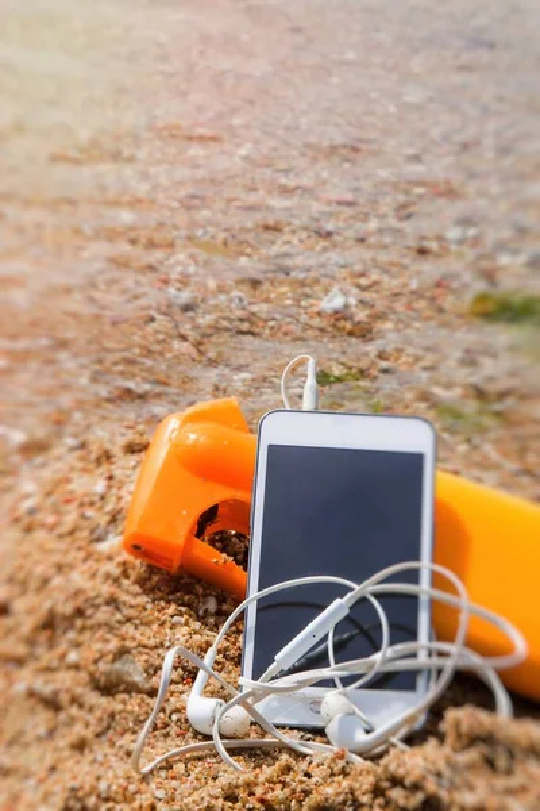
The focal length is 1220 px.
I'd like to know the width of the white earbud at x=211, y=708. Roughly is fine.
16 mm

